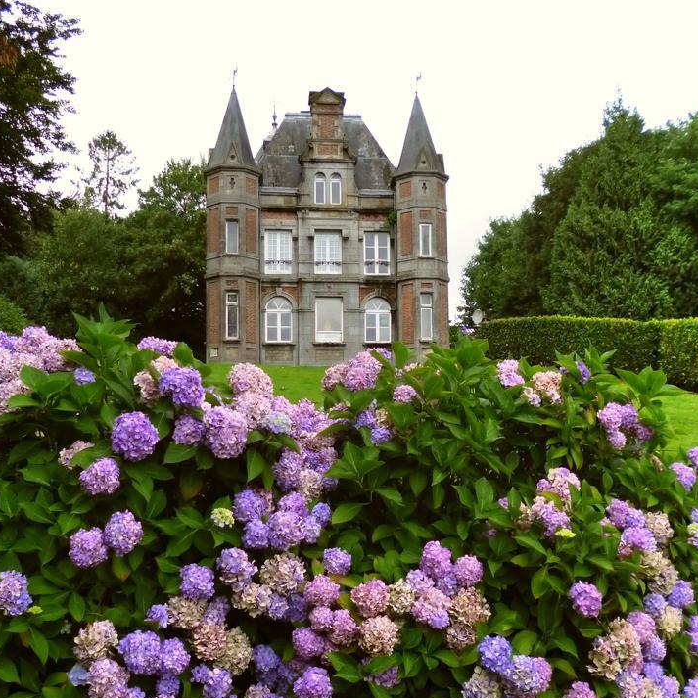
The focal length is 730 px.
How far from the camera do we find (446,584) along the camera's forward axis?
2839 mm

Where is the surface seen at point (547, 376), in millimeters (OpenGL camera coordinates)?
(923, -128, -3351)

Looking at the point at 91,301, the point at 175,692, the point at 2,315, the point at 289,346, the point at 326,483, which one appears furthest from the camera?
the point at 91,301

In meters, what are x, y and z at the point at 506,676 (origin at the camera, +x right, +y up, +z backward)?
(0.58, -1.21, -2.62)

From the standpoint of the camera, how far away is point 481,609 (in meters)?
2.78

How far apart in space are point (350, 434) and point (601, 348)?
1898 cm

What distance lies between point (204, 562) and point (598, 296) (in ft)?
98.3

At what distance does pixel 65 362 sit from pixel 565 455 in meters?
2.30

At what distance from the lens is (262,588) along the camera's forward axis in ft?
9.18

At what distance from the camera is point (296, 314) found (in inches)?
1322

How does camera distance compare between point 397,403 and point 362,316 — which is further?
point 362,316

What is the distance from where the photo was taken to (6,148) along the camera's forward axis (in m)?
19.4

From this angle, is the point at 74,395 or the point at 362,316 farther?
the point at 362,316

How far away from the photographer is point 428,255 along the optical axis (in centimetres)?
3296

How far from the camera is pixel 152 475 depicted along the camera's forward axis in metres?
2.79

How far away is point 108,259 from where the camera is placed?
3961 centimetres

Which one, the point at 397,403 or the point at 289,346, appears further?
the point at 289,346

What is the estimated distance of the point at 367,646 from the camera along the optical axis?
267 centimetres

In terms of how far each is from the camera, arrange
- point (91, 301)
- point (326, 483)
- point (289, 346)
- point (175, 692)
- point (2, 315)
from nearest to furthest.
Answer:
point (175, 692) → point (326, 483) → point (2, 315) → point (289, 346) → point (91, 301)

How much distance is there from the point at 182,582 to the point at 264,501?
44 centimetres

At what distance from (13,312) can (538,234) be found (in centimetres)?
2829

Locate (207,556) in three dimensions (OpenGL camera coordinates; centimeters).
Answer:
(-57, -83, -289)

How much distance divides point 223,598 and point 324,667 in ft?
1.57
